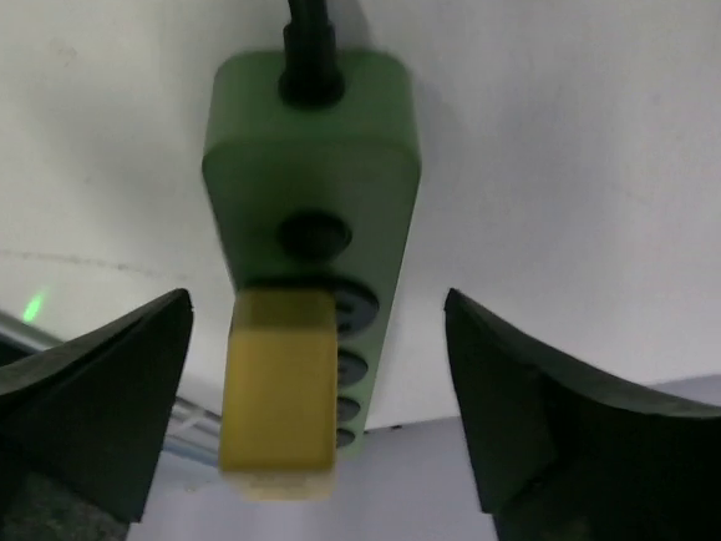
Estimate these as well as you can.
In pixel coordinates where y counts downward from the top row, which of the green socket block at x=279, y=160 or the yellow plug has the smaller y value? Answer in JSON.
Answer: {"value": "the green socket block"}
If a banner gradually covered the image from the bottom up, which of the green socket block at x=279, y=160 or the yellow plug would be hidden first? Answer in JSON.
Answer: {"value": "the yellow plug"}
